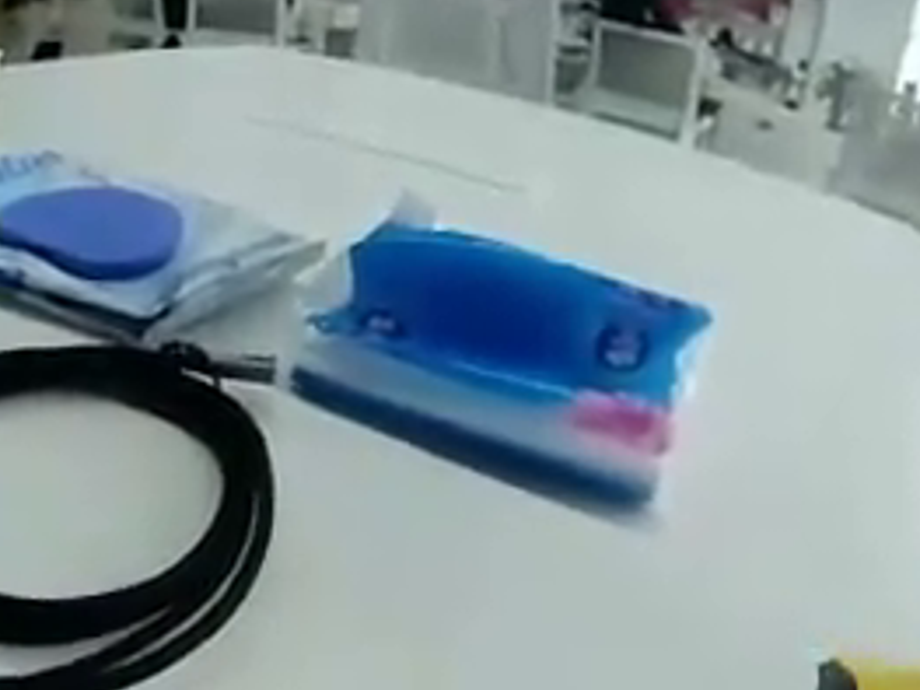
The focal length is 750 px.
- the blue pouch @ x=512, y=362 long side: 124 millimetres
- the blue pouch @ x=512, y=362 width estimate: 74 millimetres
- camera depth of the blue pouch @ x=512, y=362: 254 millimetres
